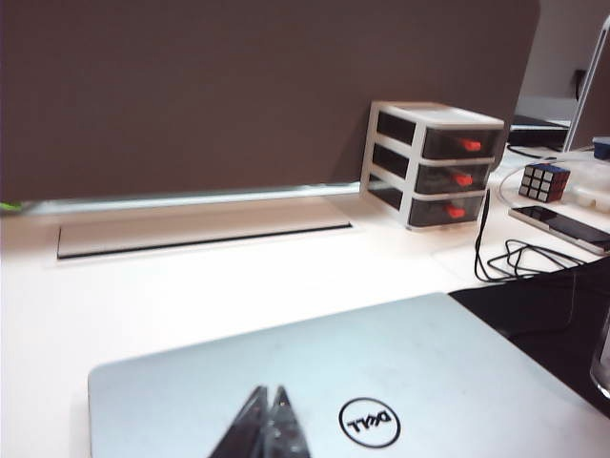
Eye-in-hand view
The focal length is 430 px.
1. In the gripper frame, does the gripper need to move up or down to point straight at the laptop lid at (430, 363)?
Go down.
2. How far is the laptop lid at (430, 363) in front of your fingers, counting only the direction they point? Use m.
0.182 m in the pointing direction.
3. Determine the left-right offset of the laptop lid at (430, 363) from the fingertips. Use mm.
Estimate: 99 mm right.
